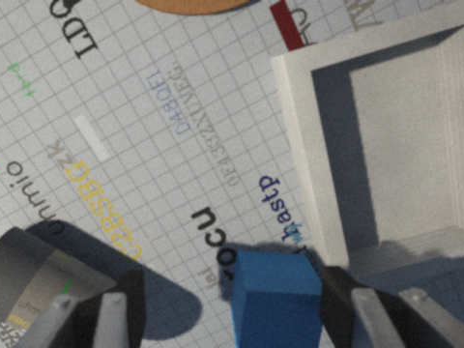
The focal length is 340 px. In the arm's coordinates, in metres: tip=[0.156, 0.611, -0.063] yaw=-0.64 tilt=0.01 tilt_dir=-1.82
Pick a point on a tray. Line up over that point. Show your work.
Tray: pixel (401, 144)
Where the gripper would land: (226, 249)
Error right in the picture ≈ 0.071 m
Error up in the picture ≈ 0.048 m
Picture right, in the arm's axes = (cos(yaw), sin(yaw)) = (cos(-0.64), sin(-0.64)) = (0.802, -0.597)
Picture up, in the arm's axes = (-sin(yaw), cos(yaw)) = (0.597, 0.802)
Move = error right * picture right + error up * picture up = 0.071 * (0.802, -0.597) + 0.048 * (0.597, 0.802) = (0.086, -0.004) m
New position = tip + move = (0.156, 0.611) + (0.086, -0.004) = (0.242, 0.607) m
Length of the move = sqrt(0.086^2 + (-0.004)^2) = 0.086 m
Already lined up (within 0.02 m)? 0.086 >= 0.02, so no
